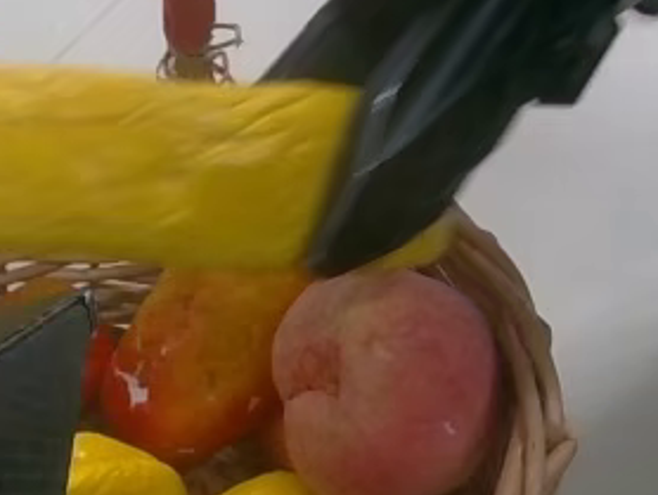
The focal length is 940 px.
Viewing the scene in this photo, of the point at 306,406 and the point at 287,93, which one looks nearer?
the point at 287,93

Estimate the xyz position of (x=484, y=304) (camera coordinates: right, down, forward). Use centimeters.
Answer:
(4.1, 1.5, 24.7)

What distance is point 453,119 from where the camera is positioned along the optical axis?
15.6cm

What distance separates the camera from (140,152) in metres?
0.140

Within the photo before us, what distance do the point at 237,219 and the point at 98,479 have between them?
115 millimetres

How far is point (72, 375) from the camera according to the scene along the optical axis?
0.095m

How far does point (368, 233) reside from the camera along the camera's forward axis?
0.490ft

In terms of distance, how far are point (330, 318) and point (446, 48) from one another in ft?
0.307

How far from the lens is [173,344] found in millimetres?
261

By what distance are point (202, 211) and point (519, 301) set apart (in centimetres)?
12.0

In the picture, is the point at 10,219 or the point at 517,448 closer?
the point at 10,219

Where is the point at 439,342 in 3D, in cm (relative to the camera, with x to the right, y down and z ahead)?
(2.6, 2.3, 22.4)

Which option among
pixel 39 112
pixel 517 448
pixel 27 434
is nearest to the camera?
pixel 27 434

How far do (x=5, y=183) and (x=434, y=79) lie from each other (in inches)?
2.73

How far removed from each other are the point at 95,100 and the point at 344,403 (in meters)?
0.108

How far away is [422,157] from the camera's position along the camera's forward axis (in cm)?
15.2

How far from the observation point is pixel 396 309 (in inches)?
8.94

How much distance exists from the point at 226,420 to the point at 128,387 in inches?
1.15

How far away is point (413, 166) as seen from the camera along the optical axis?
150 millimetres

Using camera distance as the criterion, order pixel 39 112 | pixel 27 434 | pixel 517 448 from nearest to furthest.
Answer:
pixel 27 434 < pixel 39 112 < pixel 517 448

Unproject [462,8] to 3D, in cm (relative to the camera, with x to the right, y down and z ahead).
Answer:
(2.3, -4.1, 16.3)

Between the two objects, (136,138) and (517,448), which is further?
(517,448)

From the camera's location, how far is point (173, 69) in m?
0.247
